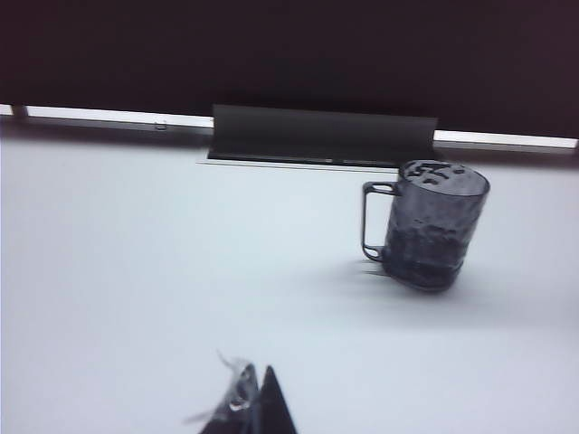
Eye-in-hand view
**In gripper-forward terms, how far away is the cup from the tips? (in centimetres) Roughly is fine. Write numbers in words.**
Twenty-four centimetres

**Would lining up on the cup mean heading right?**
Yes

